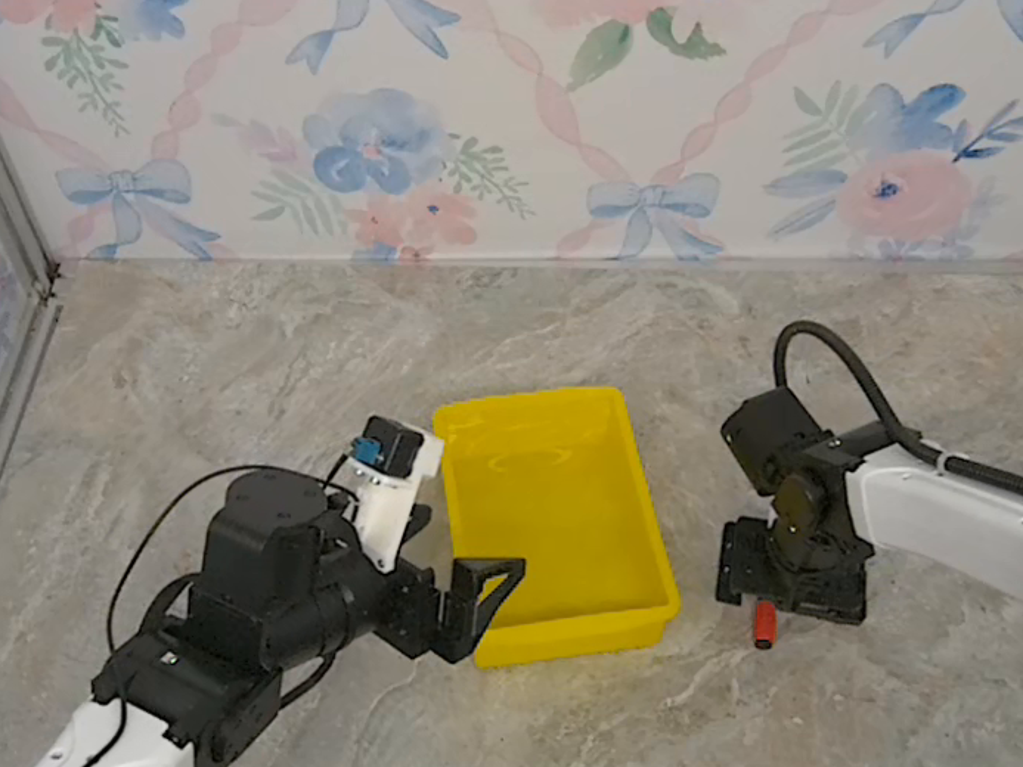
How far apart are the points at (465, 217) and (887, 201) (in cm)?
46.0
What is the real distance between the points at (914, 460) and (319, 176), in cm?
71.8
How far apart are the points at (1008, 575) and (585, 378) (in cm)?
58.4
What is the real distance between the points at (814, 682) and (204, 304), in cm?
72.8
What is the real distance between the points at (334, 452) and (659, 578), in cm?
34.9
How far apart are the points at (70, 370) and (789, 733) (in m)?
0.78
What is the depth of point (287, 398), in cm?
111.6
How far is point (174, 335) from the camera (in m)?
1.17
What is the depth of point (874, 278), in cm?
122.3
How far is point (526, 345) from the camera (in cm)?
116.1
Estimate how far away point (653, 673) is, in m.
0.93
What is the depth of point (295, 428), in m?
1.09
